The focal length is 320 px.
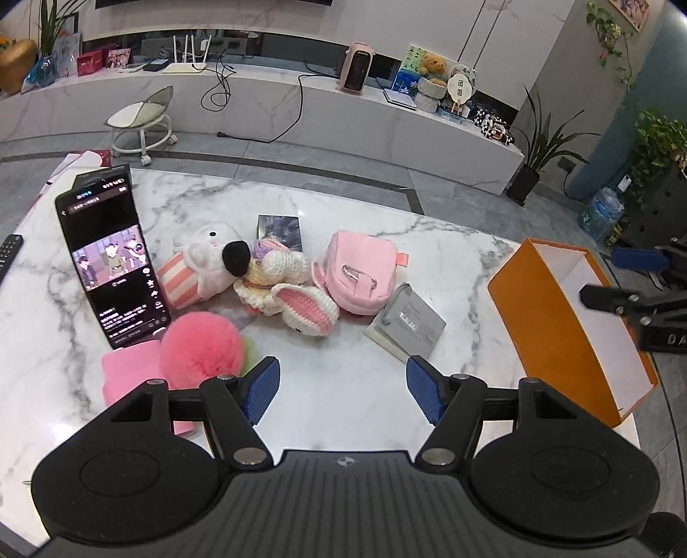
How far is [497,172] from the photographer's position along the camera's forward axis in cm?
157.0

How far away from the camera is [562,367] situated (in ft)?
1.140

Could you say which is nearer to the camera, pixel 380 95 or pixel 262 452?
pixel 262 452

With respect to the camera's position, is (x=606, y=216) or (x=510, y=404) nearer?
(x=510, y=404)

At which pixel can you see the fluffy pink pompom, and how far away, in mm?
(201, 345), 254 mm

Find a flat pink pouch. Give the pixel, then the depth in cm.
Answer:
[128,377], 24.7 cm

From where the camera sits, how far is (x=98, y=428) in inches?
2.22

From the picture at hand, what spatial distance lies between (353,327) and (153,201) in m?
0.360

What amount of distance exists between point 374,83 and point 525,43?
90.9 cm

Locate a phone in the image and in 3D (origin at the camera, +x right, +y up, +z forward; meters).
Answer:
[111, 266], at (-0.215, 0.019, 0.238)

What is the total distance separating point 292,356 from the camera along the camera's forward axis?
0.341 m

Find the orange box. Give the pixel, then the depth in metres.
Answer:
[554,317], 0.367 metres

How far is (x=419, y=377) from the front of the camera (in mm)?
123

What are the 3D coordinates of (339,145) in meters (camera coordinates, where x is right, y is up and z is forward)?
(-0.028, 0.680, 1.440)

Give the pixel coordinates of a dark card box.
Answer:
(281, 231)

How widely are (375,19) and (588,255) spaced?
4.634 feet

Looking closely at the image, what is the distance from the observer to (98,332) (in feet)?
0.929

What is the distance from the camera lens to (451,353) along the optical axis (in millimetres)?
399

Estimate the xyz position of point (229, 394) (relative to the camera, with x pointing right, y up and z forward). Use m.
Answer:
(-0.034, -0.032, 0.088)

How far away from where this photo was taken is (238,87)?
1.152 meters

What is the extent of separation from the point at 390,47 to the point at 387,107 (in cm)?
37.2

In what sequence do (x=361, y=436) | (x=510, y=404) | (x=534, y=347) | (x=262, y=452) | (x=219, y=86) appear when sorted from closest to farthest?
(x=262, y=452) < (x=510, y=404) < (x=361, y=436) < (x=534, y=347) < (x=219, y=86)
